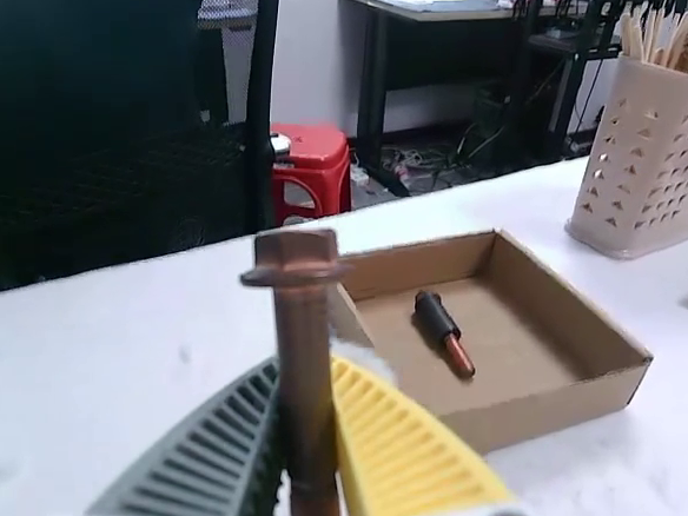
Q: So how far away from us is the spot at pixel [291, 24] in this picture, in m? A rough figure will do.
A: Estimated at 2.13m.
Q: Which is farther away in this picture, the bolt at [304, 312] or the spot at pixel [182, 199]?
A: Farther: the spot at pixel [182, 199]
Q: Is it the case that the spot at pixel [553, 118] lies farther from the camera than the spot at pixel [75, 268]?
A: Yes
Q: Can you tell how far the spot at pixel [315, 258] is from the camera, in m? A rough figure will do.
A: The camera is 0.09m from the spot at pixel [315, 258].
